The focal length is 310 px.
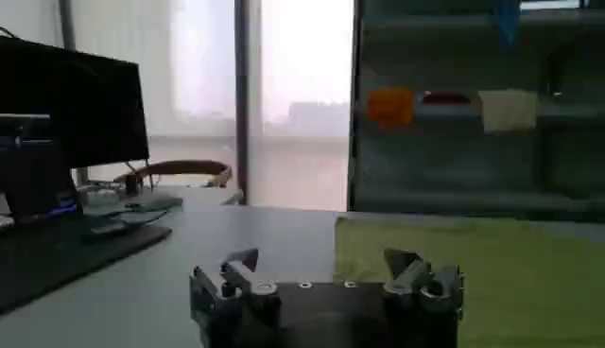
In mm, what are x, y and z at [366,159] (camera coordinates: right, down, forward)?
(334, -99, 1662)

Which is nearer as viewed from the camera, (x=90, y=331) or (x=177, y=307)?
(x=90, y=331)

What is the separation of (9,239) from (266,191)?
4.935 ft

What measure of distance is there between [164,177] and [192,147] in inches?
10.28

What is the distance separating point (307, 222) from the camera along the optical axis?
27.59 inches

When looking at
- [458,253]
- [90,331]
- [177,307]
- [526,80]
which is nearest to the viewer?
[90,331]

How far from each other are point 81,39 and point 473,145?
2511 millimetres

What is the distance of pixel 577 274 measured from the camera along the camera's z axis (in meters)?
0.472

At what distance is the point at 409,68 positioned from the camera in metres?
1.593

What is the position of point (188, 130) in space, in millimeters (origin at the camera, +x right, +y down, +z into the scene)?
(-756, -315, 2048)

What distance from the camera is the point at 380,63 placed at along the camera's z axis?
1609mm

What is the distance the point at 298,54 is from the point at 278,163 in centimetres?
66.6

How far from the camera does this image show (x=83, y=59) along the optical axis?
890 mm

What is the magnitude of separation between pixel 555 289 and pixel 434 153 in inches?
49.45

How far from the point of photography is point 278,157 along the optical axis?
6.476 ft

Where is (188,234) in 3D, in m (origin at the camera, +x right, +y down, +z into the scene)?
(-0.231, 0.113, 0.625)

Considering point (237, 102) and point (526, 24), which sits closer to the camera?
point (526, 24)

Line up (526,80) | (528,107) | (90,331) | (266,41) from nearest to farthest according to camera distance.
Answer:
(90,331), (528,107), (526,80), (266,41)

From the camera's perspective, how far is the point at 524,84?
60.09 inches

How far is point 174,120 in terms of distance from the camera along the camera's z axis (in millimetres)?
2055

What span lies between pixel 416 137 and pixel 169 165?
147.4 cm

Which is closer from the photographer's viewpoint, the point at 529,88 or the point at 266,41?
the point at 529,88

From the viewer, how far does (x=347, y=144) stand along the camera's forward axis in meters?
1.876
